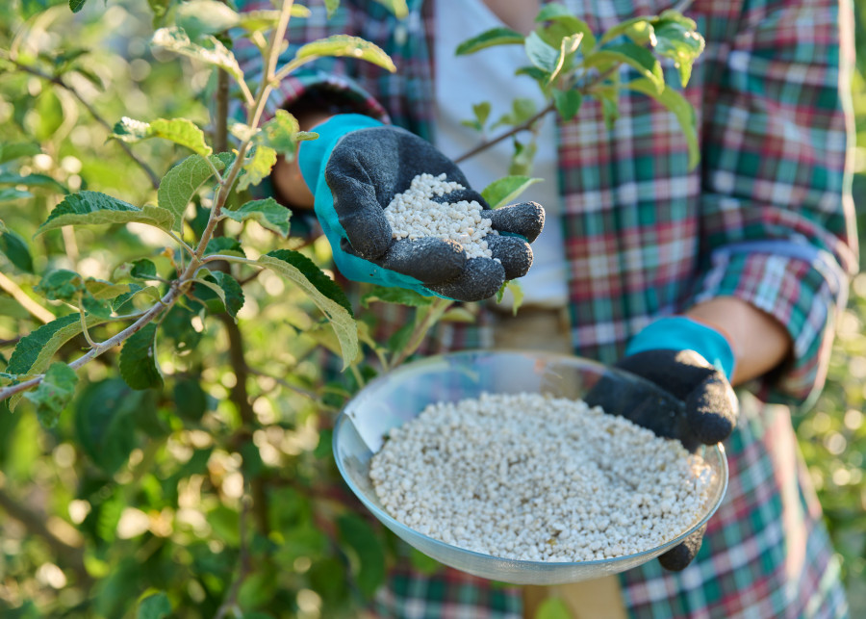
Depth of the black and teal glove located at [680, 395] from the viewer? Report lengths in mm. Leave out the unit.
670
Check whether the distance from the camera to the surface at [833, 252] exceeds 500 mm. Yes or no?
yes
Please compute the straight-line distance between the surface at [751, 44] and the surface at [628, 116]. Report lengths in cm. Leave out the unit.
10.8
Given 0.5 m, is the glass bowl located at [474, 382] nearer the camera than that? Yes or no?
no
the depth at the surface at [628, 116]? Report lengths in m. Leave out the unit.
0.755
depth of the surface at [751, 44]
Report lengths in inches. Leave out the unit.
30.3
